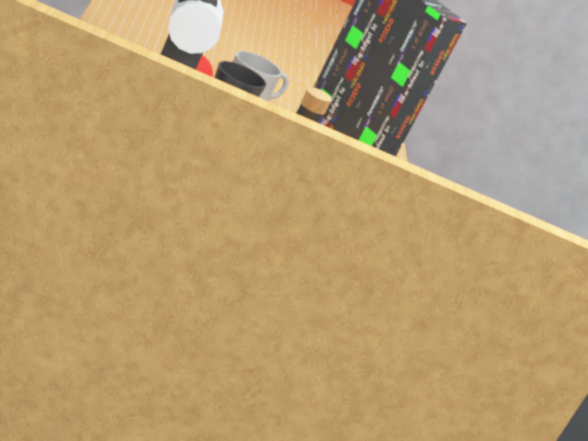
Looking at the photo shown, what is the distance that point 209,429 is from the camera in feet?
4.123

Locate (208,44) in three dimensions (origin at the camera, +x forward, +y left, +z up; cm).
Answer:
(186.9, 12.8, 26.2)

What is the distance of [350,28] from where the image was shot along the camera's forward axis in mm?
2151

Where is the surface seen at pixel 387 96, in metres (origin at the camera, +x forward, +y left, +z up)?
(2.094, -0.156, 0.207)

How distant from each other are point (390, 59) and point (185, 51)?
38.3 cm

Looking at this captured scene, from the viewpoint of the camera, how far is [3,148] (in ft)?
3.705

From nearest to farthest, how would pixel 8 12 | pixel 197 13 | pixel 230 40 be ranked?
pixel 8 12
pixel 197 13
pixel 230 40

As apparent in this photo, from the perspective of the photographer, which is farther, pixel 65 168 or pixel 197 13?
pixel 197 13

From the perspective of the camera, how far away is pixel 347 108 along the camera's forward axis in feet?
7.070

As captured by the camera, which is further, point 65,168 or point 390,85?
point 390,85

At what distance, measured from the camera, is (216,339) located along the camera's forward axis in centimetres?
121.1

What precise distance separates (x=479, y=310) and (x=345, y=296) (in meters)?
0.128

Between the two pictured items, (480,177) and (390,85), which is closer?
(390,85)

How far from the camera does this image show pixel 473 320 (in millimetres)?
1196

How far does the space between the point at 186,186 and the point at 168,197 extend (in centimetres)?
2.0

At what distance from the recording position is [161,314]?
1201mm

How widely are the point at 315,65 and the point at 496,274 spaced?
55.21 inches

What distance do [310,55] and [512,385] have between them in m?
1.440

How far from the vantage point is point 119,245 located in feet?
3.837

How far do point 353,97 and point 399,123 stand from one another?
10.0cm

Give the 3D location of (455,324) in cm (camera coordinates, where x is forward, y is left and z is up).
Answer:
(119.9, -15.4, -10.0)

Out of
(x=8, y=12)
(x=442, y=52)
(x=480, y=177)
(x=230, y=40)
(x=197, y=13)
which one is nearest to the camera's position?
(x=8, y=12)

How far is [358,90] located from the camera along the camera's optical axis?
2.137 metres
